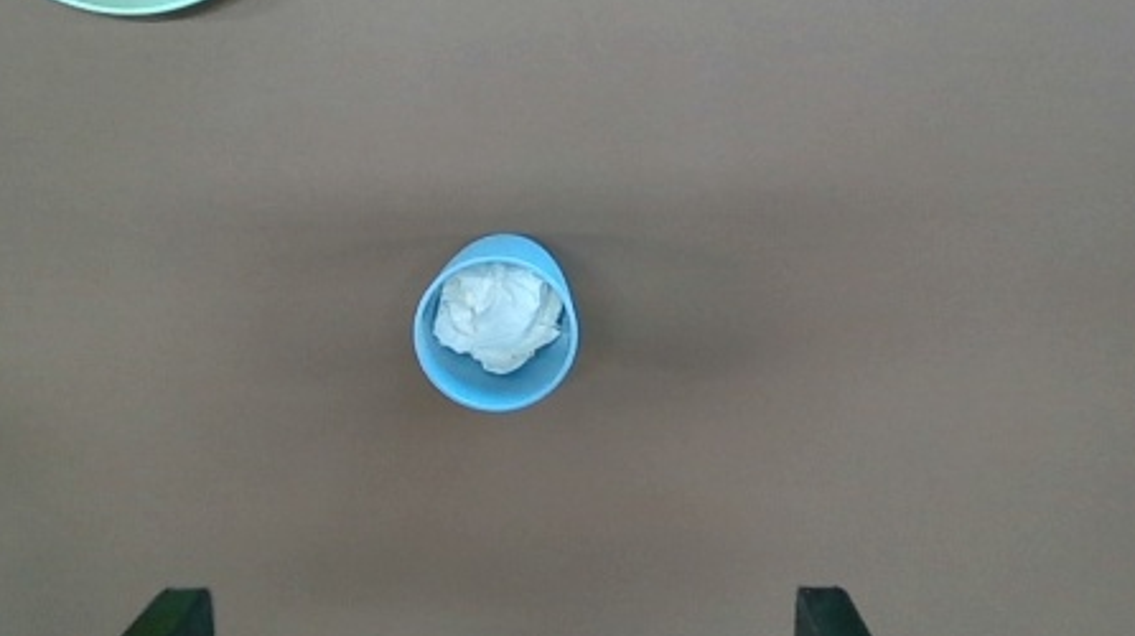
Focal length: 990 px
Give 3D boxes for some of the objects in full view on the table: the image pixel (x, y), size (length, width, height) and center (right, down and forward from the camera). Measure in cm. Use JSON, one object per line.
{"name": "blue cup", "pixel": [466, 382], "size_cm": [7.7, 7.7, 9.5], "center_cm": [-3.6, -0.4, 53.1]}

